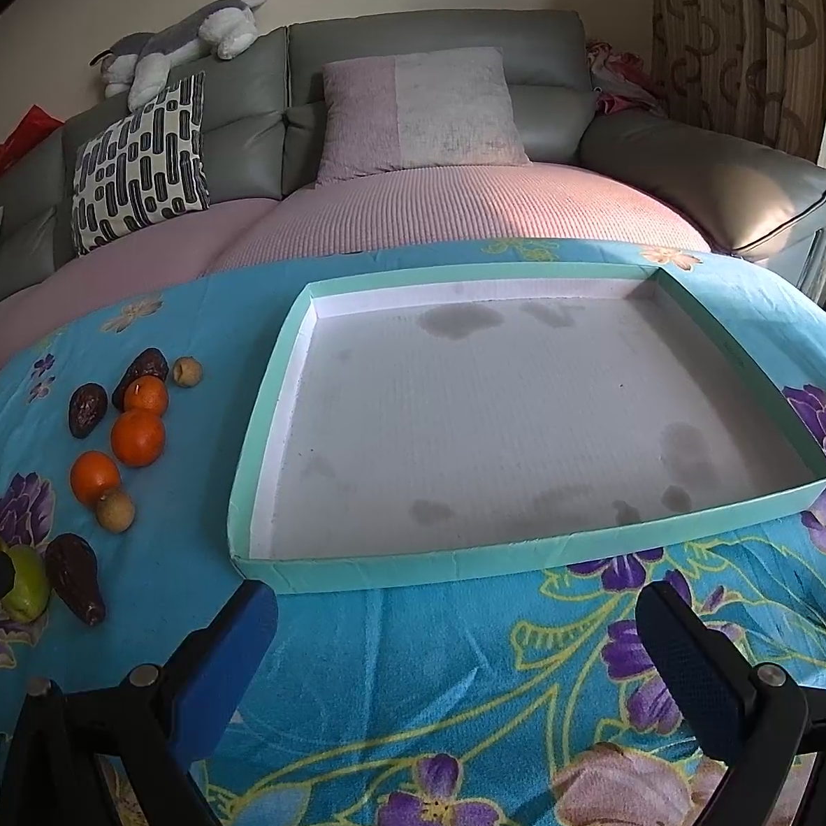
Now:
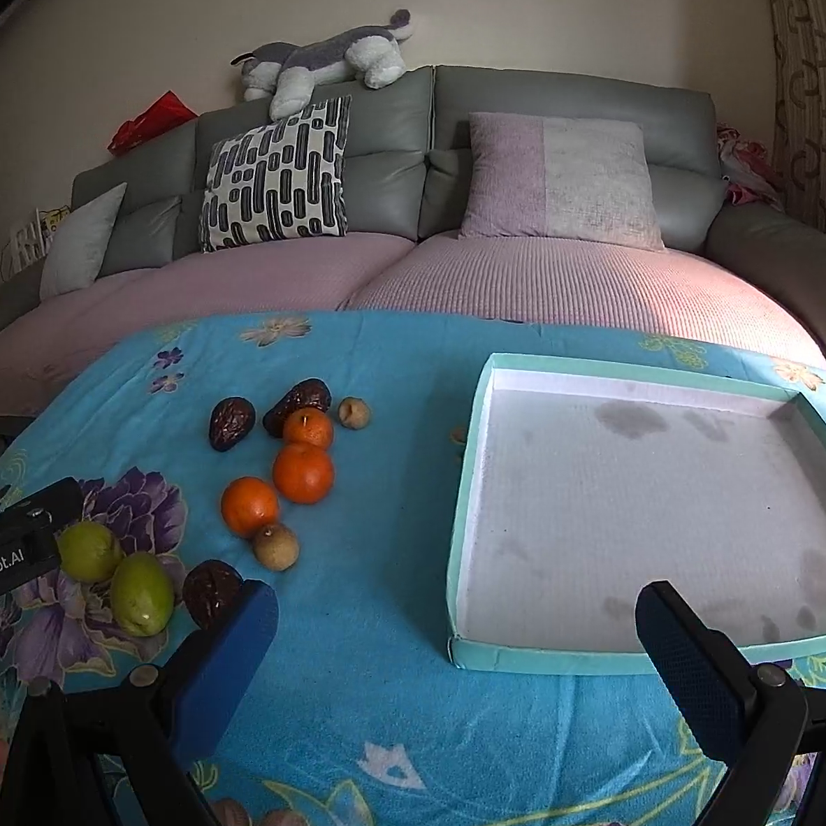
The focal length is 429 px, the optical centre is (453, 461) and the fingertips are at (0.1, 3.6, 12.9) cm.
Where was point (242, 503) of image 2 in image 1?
[86, 477]
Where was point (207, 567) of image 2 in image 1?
[59, 540]
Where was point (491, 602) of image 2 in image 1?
[295, 524]
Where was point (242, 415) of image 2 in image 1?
[93, 399]
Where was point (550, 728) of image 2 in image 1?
[358, 649]
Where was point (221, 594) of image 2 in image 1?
[69, 562]
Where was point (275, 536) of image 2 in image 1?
[109, 499]
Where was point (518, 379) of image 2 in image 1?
[340, 304]
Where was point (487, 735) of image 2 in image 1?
[295, 661]
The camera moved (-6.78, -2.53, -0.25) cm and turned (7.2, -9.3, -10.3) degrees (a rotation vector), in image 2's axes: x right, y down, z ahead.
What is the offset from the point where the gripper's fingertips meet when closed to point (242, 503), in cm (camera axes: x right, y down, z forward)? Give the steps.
In image 1: (86, 477)
Lens distortion: too large to triangulate
Depth by eye: about 21.8 cm
Right of the camera: about -11.8 cm
Down from the camera: about 2.3 cm
Offset = (right, down, depth) - fingertips = (-11.8, 2.3, 21.8) - (0.1, 3.6, 12.9) = (-11.9, -1.3, 8.9) cm
Between the fingers? no
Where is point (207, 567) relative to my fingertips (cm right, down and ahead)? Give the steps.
In image 1: (59, 540)
Lens distortion: too large to triangulate
Depth by eye: about 18.6 cm
Right of the camera: about -12.4 cm
Down from the camera: about 5.3 cm
Offset = (right, down, depth) - fingertips = (-12.4, 5.3, 18.6) - (0.1, 3.6, 12.9) = (-12.5, 1.7, 5.7) cm
Between the fingers? no
